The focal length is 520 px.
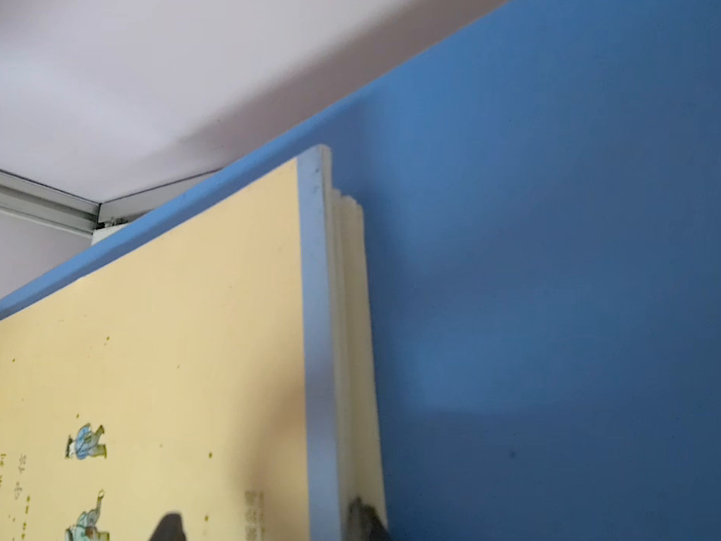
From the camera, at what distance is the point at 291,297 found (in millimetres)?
103

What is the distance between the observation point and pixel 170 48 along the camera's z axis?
0.295m

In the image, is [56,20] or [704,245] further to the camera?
[56,20]

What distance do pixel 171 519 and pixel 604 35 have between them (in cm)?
10.7

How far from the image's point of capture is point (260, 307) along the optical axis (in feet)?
0.357

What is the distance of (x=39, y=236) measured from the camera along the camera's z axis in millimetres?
505

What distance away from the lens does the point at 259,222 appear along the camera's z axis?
0.115m

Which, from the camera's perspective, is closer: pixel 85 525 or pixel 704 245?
pixel 704 245

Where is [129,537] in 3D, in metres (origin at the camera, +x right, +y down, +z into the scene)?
(-0.058, 0.061, 0.121)

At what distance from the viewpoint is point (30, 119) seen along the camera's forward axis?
0.373 m

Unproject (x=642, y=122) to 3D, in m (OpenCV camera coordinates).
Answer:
(0.043, -0.022, 0.091)

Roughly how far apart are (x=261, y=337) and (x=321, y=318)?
1.7 centimetres

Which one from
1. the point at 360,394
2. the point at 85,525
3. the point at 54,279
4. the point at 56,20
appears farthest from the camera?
the point at 56,20

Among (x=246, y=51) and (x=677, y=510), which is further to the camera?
(x=246, y=51)

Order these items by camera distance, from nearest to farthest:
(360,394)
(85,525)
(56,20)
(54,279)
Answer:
(360,394), (85,525), (54,279), (56,20)

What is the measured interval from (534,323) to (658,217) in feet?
0.074

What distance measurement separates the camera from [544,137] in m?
0.098

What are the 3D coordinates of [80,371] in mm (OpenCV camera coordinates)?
(-94, 31, 159)

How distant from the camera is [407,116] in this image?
112 mm

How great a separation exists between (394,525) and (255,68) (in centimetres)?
27.4

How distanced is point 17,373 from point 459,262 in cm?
19.3

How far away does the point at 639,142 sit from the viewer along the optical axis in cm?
9.0

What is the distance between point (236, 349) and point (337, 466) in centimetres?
3.5
